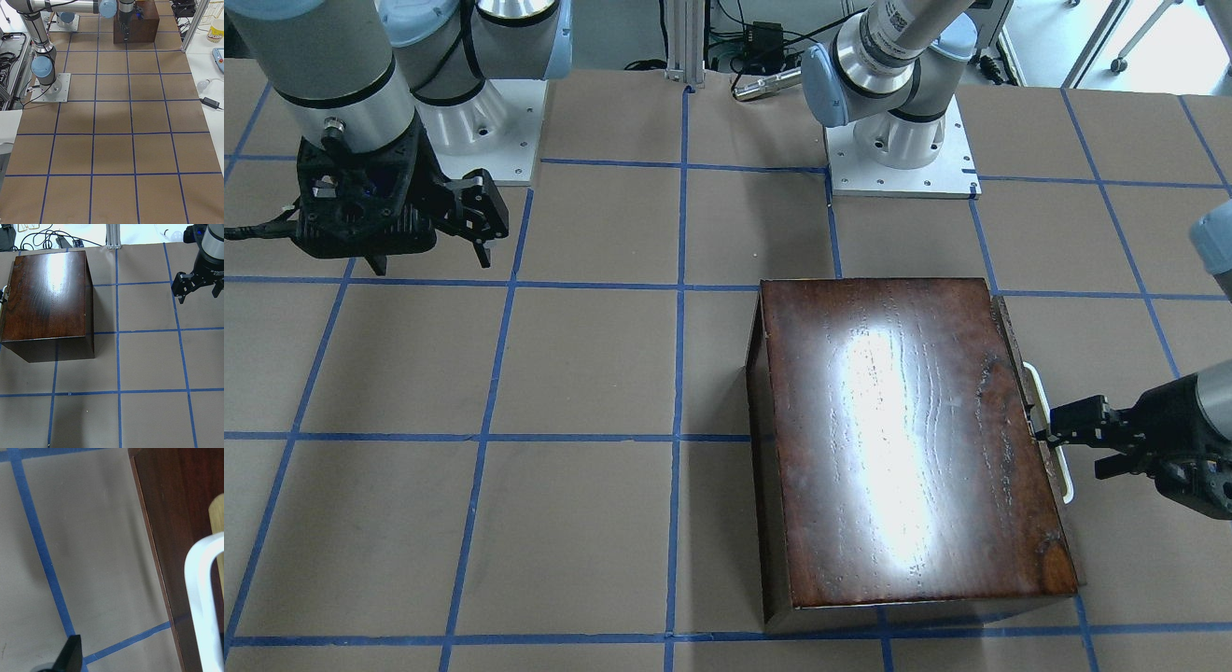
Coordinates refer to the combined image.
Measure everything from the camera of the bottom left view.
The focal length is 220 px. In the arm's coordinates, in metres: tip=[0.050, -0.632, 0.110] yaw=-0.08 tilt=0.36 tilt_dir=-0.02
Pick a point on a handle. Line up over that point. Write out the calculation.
Handle: at (203, 601)
Where the gripper would land: (107, 600)
Gap right in the image: about 0.019 m
Gap up in the image: about 0.036 m
Image right, in the arm's axes = (cos(yaw), sin(yaw)) = (cos(-0.08), sin(-0.08)) = (0.997, -0.080)
Image up, in the arm's axes = (-sin(yaw), cos(yaw)) = (0.080, 0.997)
Move = gap right * image right + gap up * image up = 0.019 * (0.997, -0.080) + 0.036 * (0.080, 0.997) = (0.022, 0.034) m
Target = tip + move = (0.050, -0.632) + (0.022, 0.034) = (0.072, -0.598) m
Distance to move = sqrt(0.022^2 + 0.034^2) = 0.040 m
Lined up before moving (within 0.02 m)? 0.040 >= 0.02, so no
